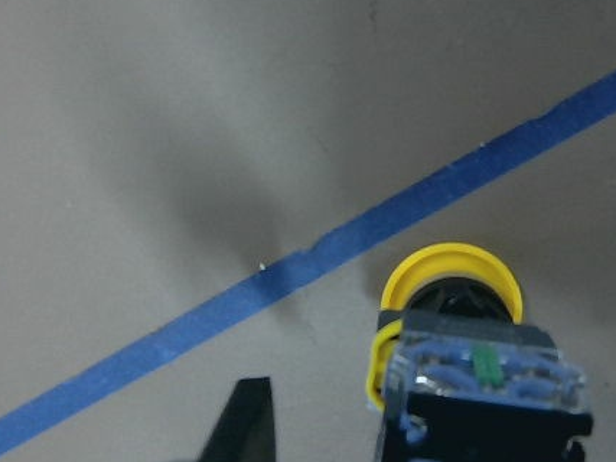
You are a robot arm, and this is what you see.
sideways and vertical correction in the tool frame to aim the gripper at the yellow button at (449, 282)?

Left 0.1 centimetres; up 2.4 centimetres.

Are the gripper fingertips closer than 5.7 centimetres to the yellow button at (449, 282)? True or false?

True.

